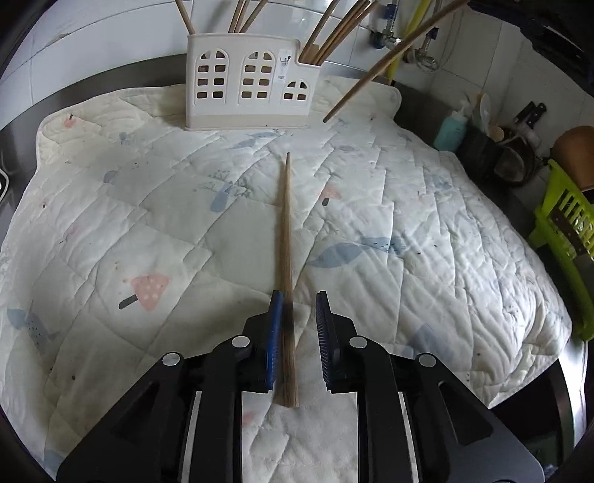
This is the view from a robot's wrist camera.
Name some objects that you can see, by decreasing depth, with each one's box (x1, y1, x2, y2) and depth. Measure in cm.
- teal pump bottle: [433, 100, 470, 152]; 42.6 cm
- white plastic basket: [186, 33, 321, 130]; 23.8 cm
- wooden chopstick: [279, 153, 298, 407]; 9.7 cm

